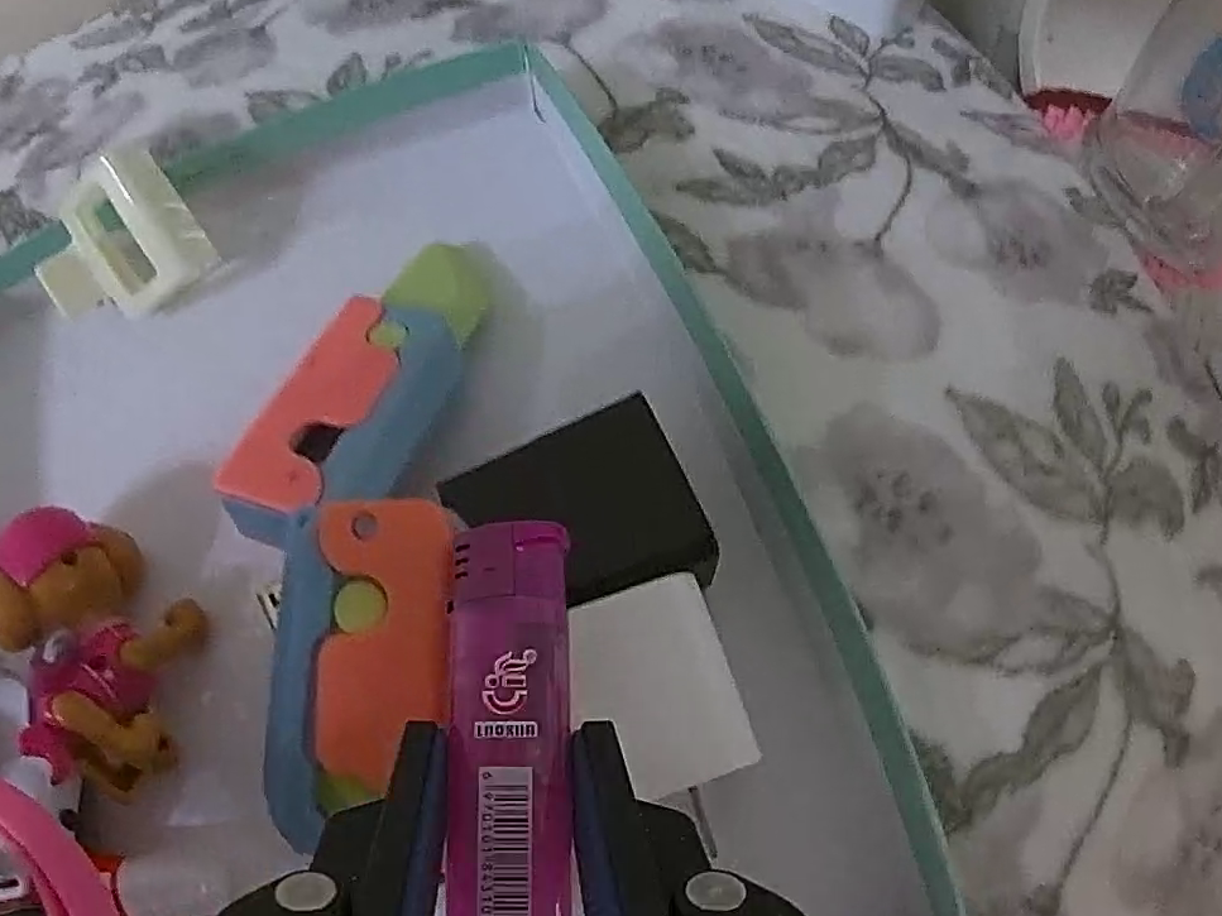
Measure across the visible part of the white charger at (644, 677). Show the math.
Physical size ≈ 4.2 cm
Edges: (615, 596), (686, 793)
Apparent size = √((686 - 615)² + (793 - 596)²) = 209 px
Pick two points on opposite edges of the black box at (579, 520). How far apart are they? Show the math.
Physical size ≈ 3.8 cm
Edges: (540, 436), (613, 593)
Apparent size = √((613 - 540)² + (593 - 436)²) = 173 px
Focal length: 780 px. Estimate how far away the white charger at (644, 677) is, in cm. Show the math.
Distance = focal length × physical size / apparent size = 780 × 4.2 / 209 = 15.7 cm
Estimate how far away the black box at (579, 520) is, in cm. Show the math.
Distance = focal length × physical size / apparent size = 780 × 3.8 / 173 = 17.1 cm
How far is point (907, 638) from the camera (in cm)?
17.0
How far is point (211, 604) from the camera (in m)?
0.197
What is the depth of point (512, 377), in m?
0.208
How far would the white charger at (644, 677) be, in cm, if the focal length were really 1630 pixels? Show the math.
Distance = focal length × physical size / apparent size = 1630 × 4.2 / 209 = 32.8 cm
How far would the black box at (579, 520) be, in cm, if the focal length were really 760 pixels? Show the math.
Distance = focal length × physical size / apparent size = 760 × 3.8 / 173 = 16.7 cm
